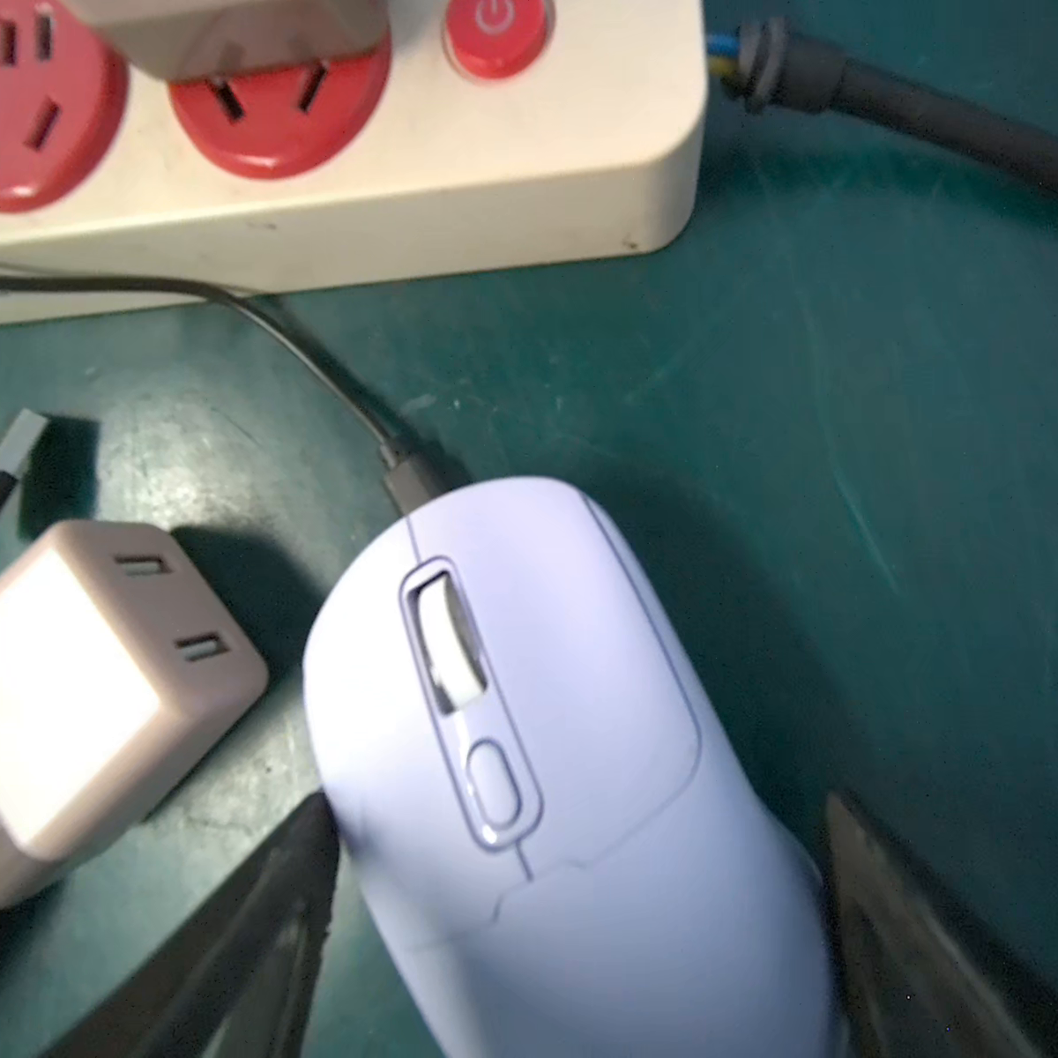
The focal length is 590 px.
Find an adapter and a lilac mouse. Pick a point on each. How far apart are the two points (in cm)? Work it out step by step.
Adapter: at (232, 37), depth ≈ 8.8 cm
Lilac mouse: at (542, 733), depth ≈ 7.9 cm
Difference in the image plane ≈ 10.4 cm
Depth difference = 8.8 - 7.9 = 0.9 cm
Total distance = sqrt(difference in the image plane^2 + depth difference^2) = sqrt(10.4^2 + 0.9^2) = 10.4 cm
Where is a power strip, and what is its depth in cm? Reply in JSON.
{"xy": [304, 230], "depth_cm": 10.4}
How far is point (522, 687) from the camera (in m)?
0.08
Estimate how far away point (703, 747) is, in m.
0.08
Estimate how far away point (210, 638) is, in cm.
11.0
